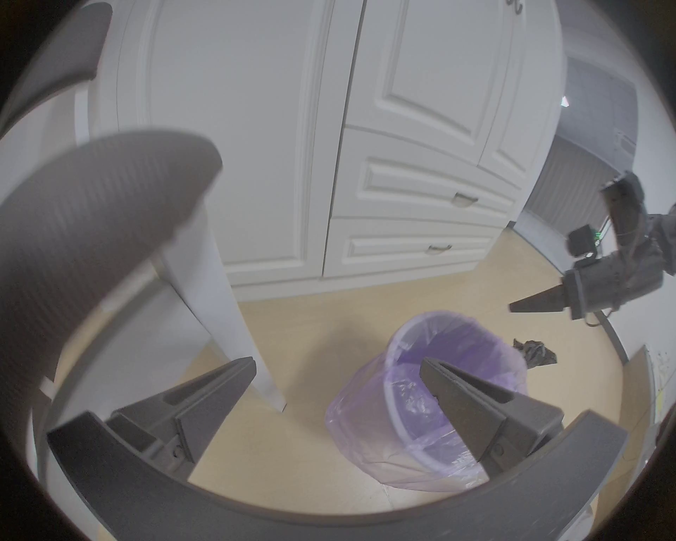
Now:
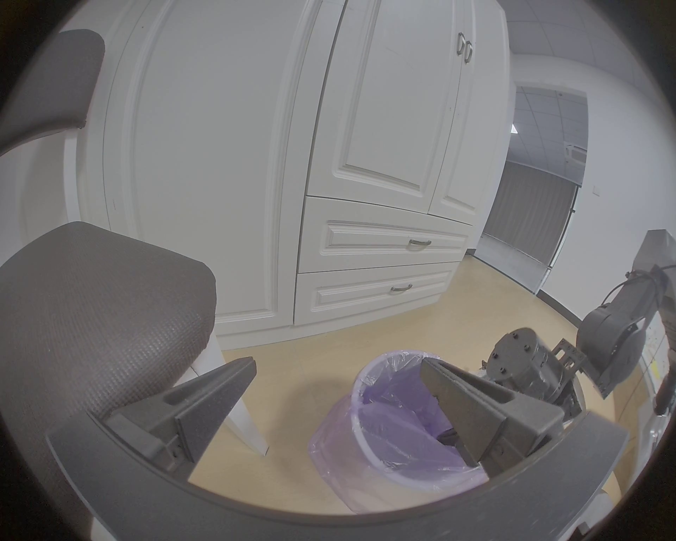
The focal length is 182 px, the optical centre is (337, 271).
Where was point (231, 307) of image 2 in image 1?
[255, 253]
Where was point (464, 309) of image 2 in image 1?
[500, 282]
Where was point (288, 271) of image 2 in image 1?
[320, 215]
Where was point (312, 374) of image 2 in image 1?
[338, 330]
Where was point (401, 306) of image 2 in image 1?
[437, 269]
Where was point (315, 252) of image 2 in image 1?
[351, 194]
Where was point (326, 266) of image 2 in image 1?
[363, 212]
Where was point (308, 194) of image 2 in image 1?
[347, 125]
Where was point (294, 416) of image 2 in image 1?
[316, 373]
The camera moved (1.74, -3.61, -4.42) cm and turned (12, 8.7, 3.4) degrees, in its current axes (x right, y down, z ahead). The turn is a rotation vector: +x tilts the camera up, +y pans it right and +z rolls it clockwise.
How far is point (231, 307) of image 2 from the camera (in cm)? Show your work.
In image 1: (255, 253)
Lens distortion: too large to triangulate
Estimated depth ~ 40.2 cm
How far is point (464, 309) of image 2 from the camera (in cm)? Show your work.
In image 1: (500, 282)
Lens distortion: too large to triangulate
Estimated depth ~ 90.9 cm
